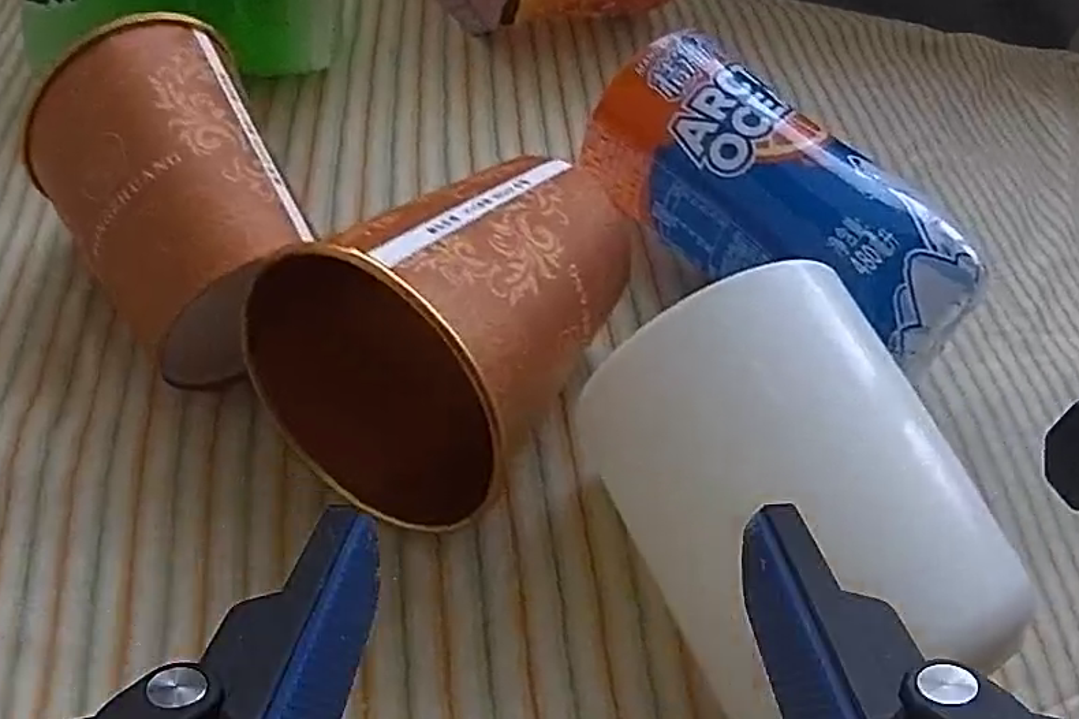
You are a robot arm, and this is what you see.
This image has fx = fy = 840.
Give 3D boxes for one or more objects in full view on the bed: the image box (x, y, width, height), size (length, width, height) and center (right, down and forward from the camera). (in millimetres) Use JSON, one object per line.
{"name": "brown paper cup", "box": [23, 15, 288, 372], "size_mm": [84, 54, 65], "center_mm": [-98, -37, 203]}
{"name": "brown paper cup", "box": [246, 157, 385, 373], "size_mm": [80, 71, 70], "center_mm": [-22, -14, 200]}

